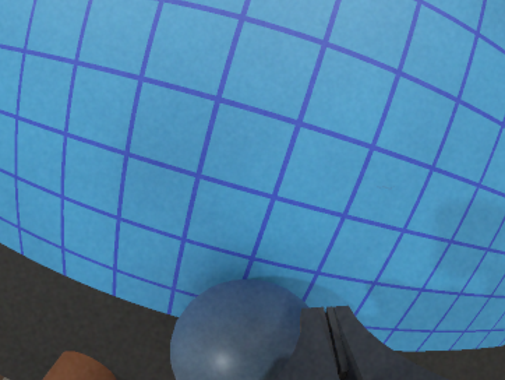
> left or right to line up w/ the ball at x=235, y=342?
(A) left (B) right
A
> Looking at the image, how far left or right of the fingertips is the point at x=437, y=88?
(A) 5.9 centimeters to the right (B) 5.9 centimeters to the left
A
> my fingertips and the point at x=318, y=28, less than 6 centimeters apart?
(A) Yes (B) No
B
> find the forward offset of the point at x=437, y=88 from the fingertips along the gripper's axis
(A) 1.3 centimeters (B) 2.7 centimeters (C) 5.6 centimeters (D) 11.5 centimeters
C
